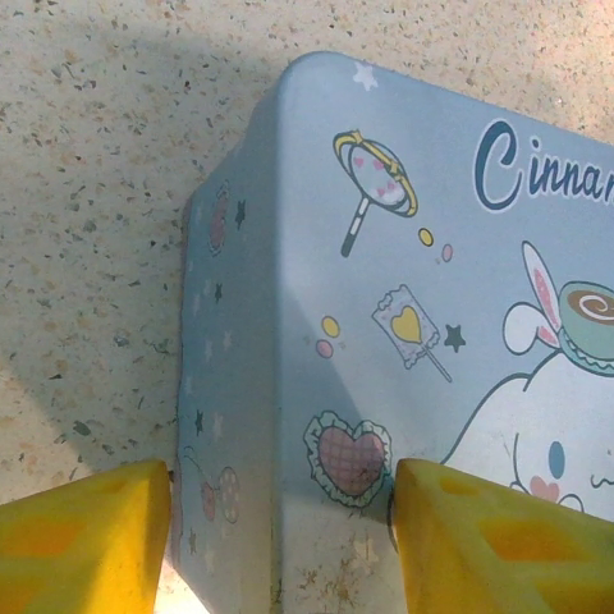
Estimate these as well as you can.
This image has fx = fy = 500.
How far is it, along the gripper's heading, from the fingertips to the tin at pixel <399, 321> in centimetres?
2.1 cm
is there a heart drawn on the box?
yes, there's a pink heart with a frilly edge on it.
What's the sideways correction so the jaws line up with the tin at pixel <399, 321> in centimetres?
right: 2.4 cm
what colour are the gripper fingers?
they're yellow.
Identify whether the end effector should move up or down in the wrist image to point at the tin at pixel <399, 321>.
up
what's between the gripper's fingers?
the edge of a light blue box with cartoon drawings on it.
